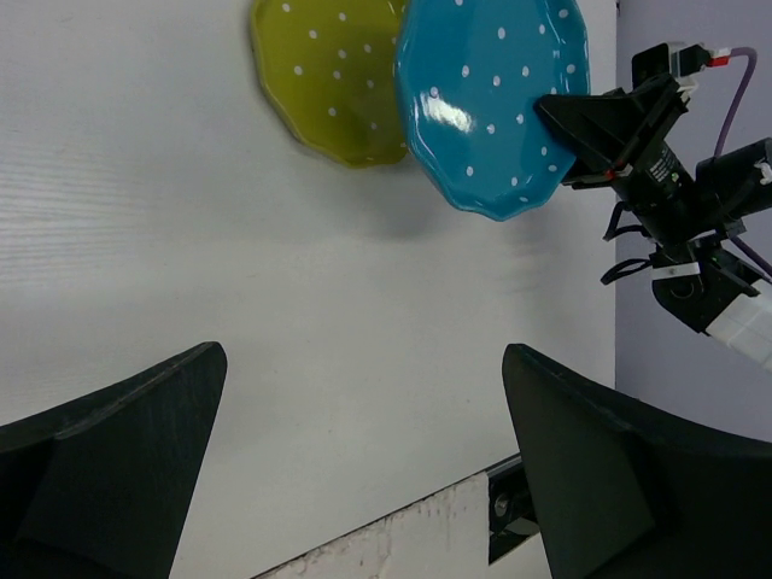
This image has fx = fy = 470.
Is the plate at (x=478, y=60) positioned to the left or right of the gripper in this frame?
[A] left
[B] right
B

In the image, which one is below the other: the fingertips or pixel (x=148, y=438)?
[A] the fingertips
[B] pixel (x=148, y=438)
B

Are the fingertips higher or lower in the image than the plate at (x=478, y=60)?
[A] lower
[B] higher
A

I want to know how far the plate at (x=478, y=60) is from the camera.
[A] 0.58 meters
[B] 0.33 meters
B

